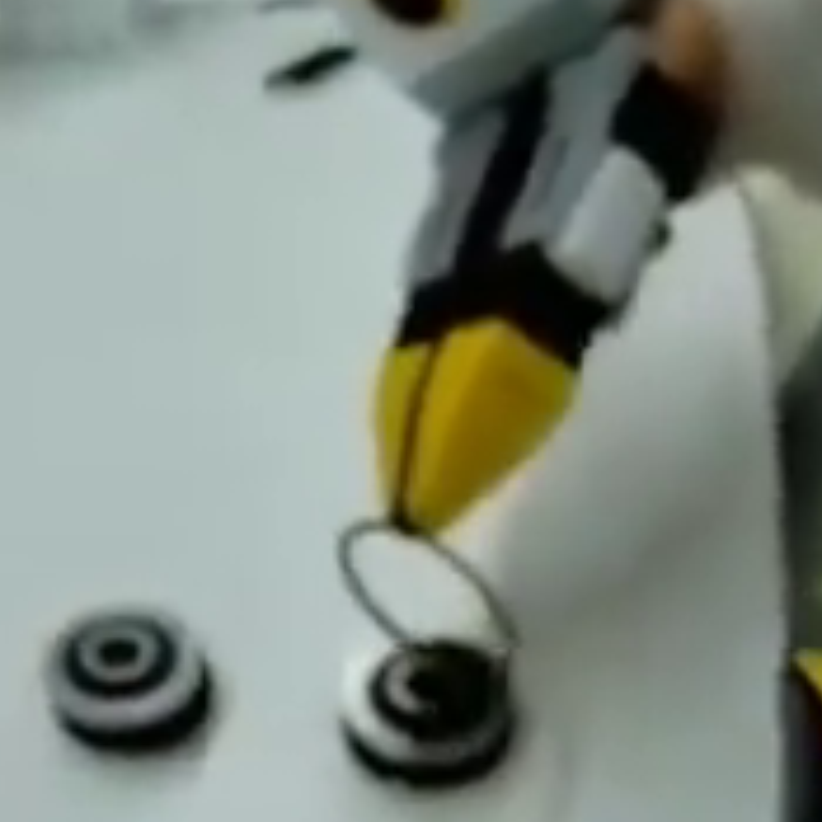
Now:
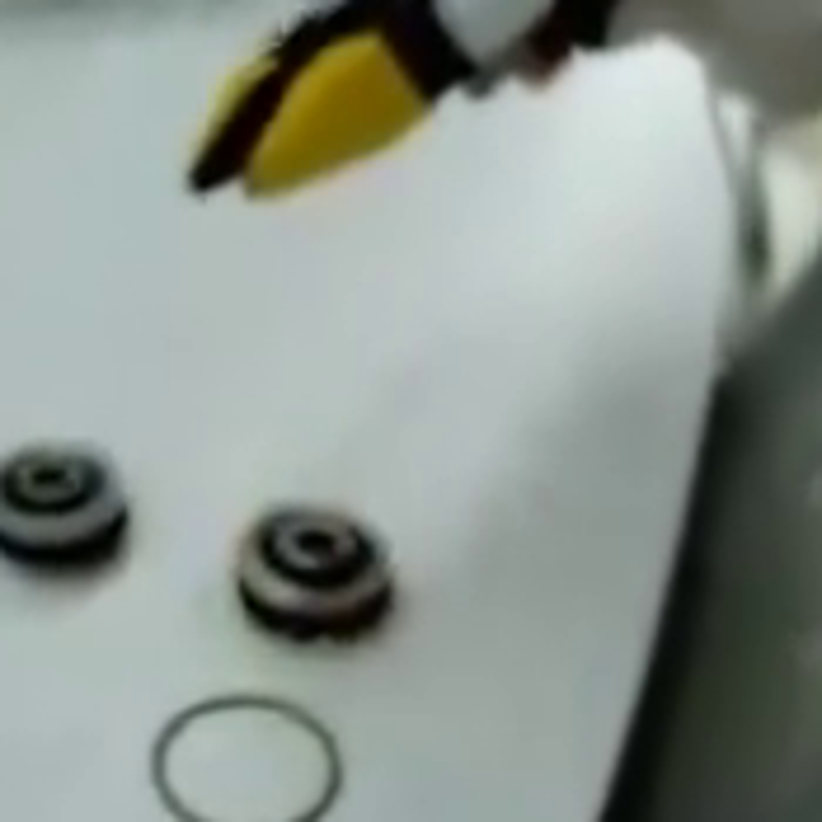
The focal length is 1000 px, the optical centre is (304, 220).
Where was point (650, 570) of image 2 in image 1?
[751, 634]
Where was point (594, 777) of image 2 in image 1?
out of view
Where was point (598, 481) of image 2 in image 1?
[678, 543]
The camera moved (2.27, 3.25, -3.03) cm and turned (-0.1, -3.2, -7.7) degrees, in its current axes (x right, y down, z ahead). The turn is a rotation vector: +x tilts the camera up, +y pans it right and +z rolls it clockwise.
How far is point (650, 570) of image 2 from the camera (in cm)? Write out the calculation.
Match in image 1: (751, 634)
Lens distortion: too large to triangulate
Depth by eye ~ 27.8 cm
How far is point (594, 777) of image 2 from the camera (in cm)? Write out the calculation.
Match in image 1: out of view, so can't triangulate
Depth by eye ~ 20.8 cm
